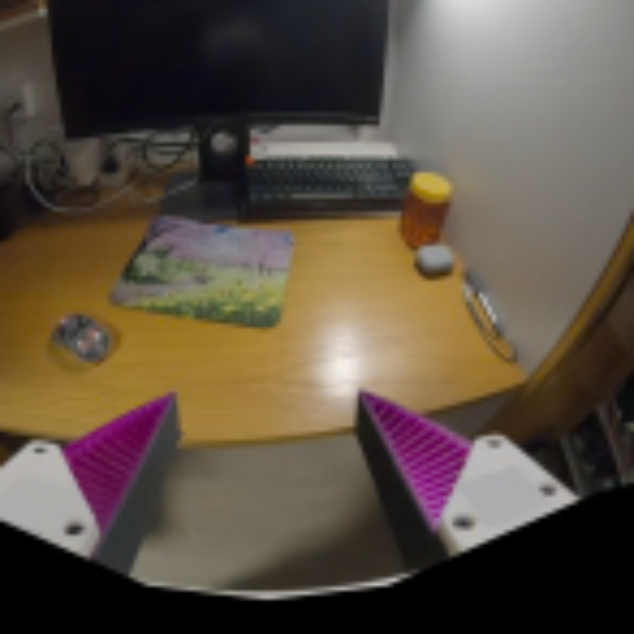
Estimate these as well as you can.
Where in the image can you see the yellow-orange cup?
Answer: x=429, y=204
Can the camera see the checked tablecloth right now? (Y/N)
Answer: N
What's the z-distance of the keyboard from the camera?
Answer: about 68.1 centimeters
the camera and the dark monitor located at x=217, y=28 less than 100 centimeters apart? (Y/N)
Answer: Y
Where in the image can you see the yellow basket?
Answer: not in view
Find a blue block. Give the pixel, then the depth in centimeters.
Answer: blue block not visible
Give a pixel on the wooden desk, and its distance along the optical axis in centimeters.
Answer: x=304, y=368, 48.9 centimeters
